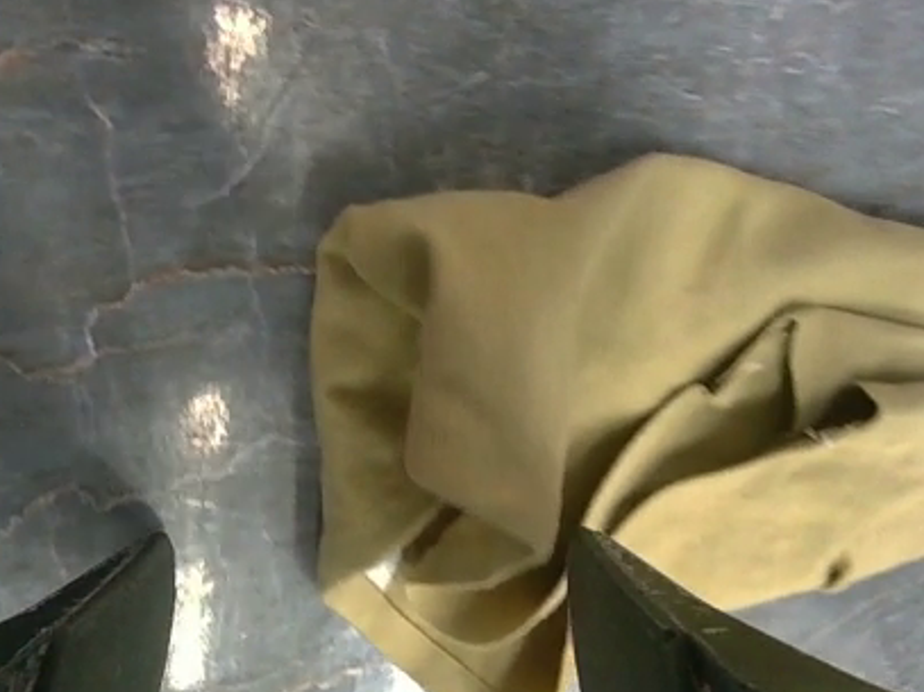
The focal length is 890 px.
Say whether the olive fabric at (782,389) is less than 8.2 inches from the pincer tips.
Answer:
yes
